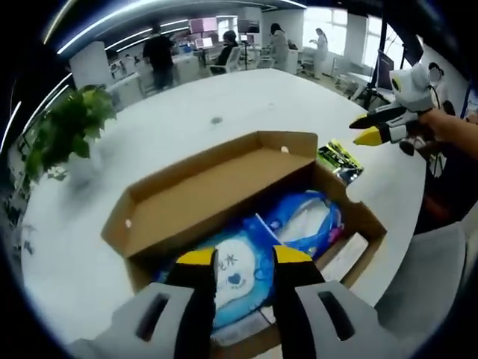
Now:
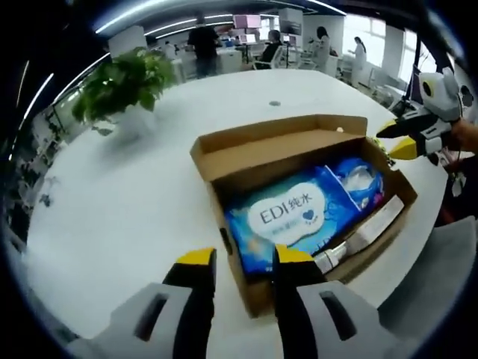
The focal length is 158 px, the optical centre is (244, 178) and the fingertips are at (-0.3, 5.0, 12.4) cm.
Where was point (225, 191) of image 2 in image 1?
[149, 257]
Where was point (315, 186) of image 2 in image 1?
[243, 242]
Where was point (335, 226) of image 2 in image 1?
[269, 288]
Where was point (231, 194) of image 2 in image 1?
[156, 259]
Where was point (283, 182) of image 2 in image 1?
[207, 240]
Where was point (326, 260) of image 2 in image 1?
[261, 319]
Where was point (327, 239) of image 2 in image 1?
[259, 303]
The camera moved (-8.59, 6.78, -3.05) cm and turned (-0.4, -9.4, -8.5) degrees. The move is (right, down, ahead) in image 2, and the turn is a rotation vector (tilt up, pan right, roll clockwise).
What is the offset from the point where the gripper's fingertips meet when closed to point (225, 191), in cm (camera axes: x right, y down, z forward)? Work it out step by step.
Match in image 1: (149, 257)
Lens distortion: too large to triangulate
Depth: about 20.1 cm
Right of the camera = (x - centre x) * depth / focal length = (225 - 244) * 20.1 / 158 = -2.4 cm
Down from the camera = (y - centre y) * depth / focal length = (191 - 178) * 20.1 / 158 = 1.7 cm
From the fingertips = (right, down, depth) - fingertips = (-2.4, 1.7, 20.1) - (-0.3, 5.0, 12.4) = (-2.1, -3.3, 7.7) cm
If I closed now, would that point be between the fingertips? no
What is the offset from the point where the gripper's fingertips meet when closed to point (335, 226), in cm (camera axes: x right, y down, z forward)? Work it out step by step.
Match in image 1: (269, 288)
Lens distortion: too large to triangulate
Depth: about 17.6 cm
Right of the camera: about 11.9 cm
Down from the camera: about 6.4 cm
From the fingertips = (right, down, depth) - fingertips = (11.9, 6.4, 17.6) - (-0.3, 5.0, 12.4) = (12.2, 1.4, 5.2) cm
If I closed now, would that point be between the fingertips? no
